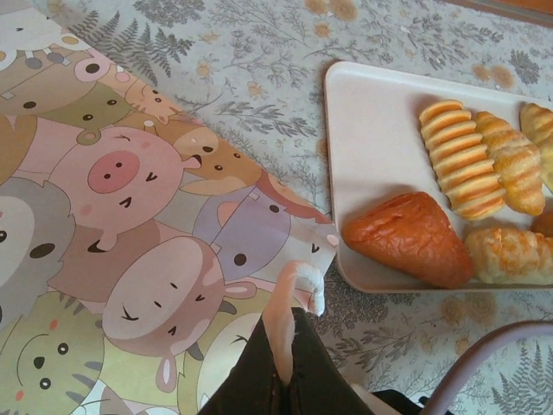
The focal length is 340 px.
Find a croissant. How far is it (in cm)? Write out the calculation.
Position in the image: (511, 162)
Endpoints: (498, 117), (538, 215)
Size in the image = √((538 − 498)² + (215 − 117)²) = 106 px
True size ≈ 12.8 cm
Distance = focal length × true size / size in the image = 340 × 12.8 / 106 = 41.1 cm
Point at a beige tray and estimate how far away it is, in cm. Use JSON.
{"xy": [371, 130], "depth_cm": 39.7}
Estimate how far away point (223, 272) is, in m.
0.189
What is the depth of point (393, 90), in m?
0.424
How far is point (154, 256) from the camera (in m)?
0.194
